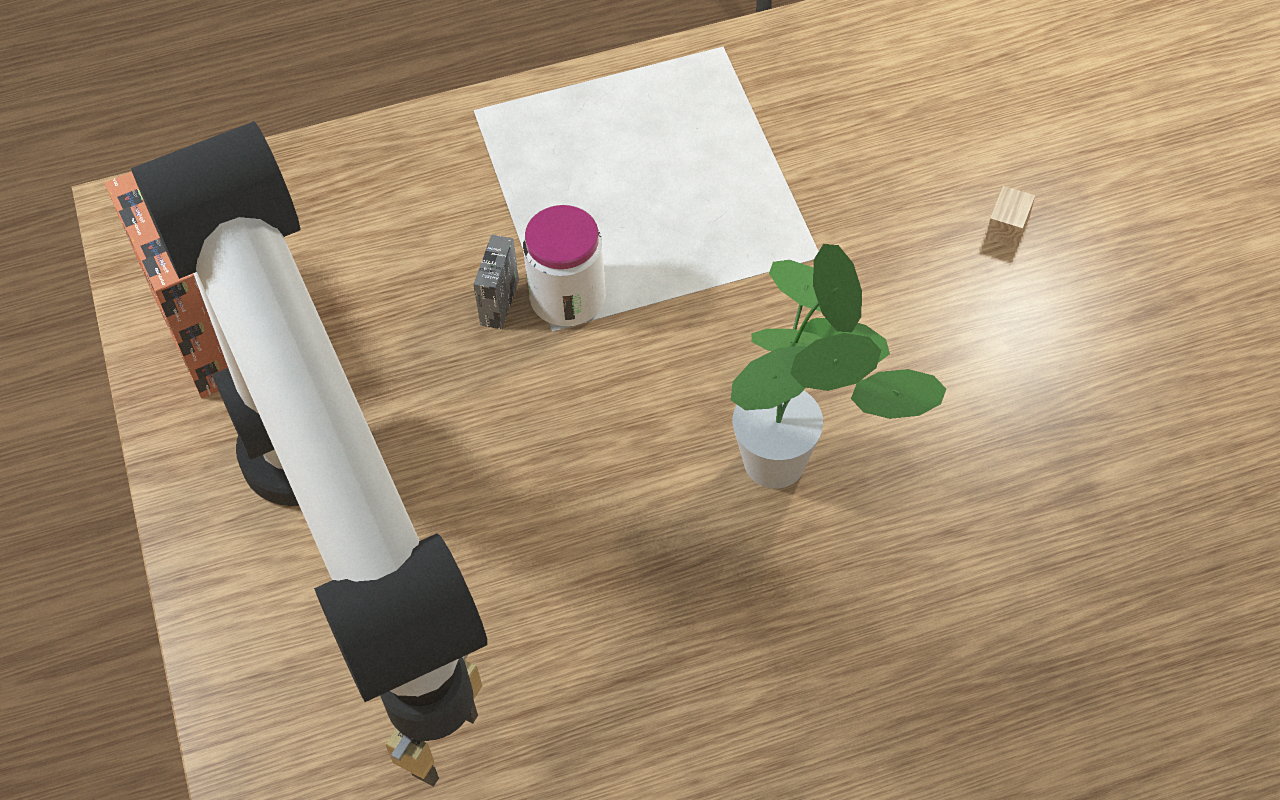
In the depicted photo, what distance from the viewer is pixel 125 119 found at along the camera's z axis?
334.1cm

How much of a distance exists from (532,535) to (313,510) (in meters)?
0.533

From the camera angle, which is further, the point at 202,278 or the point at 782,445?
the point at 782,445

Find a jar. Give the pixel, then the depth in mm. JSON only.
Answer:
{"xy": [564, 265], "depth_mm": 1974}

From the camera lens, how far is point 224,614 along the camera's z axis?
1890 millimetres

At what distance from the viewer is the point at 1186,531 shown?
1915 millimetres

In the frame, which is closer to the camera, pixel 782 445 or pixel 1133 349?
pixel 782 445

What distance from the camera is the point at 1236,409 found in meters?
1.994

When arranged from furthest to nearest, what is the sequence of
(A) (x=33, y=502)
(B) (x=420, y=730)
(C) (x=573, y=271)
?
(A) (x=33, y=502) > (C) (x=573, y=271) > (B) (x=420, y=730)

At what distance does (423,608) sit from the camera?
139.1 centimetres

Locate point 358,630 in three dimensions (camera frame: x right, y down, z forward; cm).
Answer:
(-21.5, 17.6, 138.0)

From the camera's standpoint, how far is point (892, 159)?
2194 millimetres

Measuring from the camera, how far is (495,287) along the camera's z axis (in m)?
2.005

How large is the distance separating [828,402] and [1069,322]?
0.979ft

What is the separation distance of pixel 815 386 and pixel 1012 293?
0.485m

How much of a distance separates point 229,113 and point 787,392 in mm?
1936

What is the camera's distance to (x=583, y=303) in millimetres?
2037

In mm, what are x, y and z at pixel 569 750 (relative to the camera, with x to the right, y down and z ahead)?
(-70, 349, 1801)

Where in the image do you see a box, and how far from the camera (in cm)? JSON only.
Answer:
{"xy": [496, 281], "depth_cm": 200.9}
